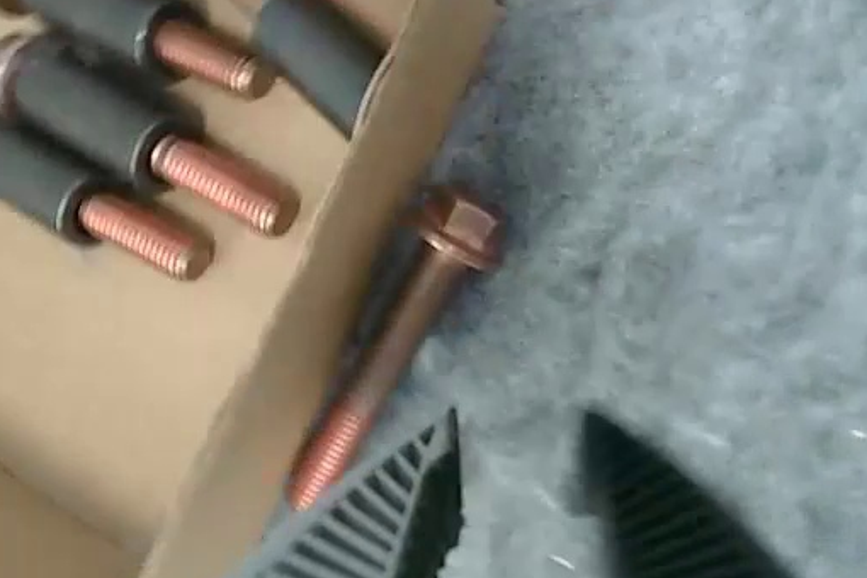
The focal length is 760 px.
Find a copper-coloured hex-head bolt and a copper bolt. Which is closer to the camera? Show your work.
Copper-coloured hex-head bolt: pixel (463, 232), depth ~ 14.1 cm
Copper bolt: pixel (109, 218), depth ~ 16.8 cm
Comparison: 14.1 < 16.8
Answer: copper-coloured hex-head bolt
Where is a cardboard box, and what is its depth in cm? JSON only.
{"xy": [153, 402], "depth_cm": 17.5}
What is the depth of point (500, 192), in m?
0.152
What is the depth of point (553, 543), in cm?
15.0
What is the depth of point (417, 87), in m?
0.134
